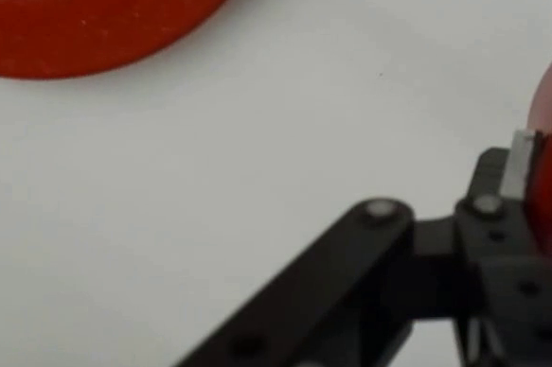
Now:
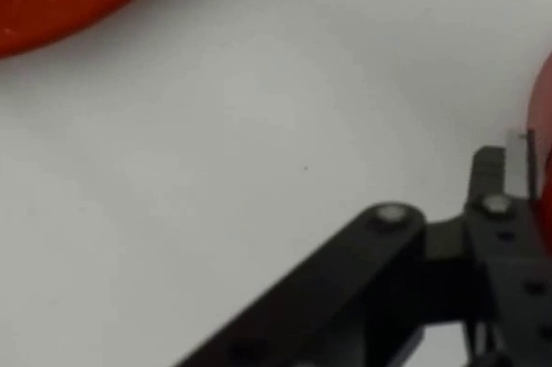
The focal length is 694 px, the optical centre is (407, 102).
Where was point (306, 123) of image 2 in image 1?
[373, 44]
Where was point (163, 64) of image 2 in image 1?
[266, 28]
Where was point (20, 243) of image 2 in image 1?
[202, 176]
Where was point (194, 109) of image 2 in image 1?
[294, 54]
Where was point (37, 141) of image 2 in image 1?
[196, 102]
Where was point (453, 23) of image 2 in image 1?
out of view
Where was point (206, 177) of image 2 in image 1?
[315, 99]
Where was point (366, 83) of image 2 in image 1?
[408, 5]
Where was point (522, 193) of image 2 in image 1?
on the gripper
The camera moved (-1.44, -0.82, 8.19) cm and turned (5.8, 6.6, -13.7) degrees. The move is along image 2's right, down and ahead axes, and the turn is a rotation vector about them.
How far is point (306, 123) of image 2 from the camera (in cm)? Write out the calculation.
In image 1: (373, 44)
Lens distortion: small
With the camera's turn undone = (373, 44) rotated by (-5.8, -6.6, 13.7) degrees = (300, 98)
Parallax in y = 98 - 123 = -25 px
Pixels from centre = 98 - 102 = -4 px
Depth = (focal length * move down - pixels from centre * move ahead) / parallax = (694 * (-0.82) - (-4) * 8.19) / (-25) = (-569.08 - (-32.76)) / (-25) = -536.32 / (-25) = 21.5 cm
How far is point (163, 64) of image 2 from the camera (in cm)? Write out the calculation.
In image 1: (266, 28)
Lens distortion: small
With the camera's turn undone = (266, 28) rotated by (-5.8, -6.6, 13.7) degrees = (196, 55)
Parallax in x = 196 - 163 = 33 px
Pixels from centre = 196 - 407 = -211 px
Depth = (focal length * move right - pixels from centre * move ahead) / parallax = (694 * (-1.44) - (-211) * 8.19) / 33 = (-999.36 - (-1728.09)) / 33 = 728.73 / 33 = 22.1 cm
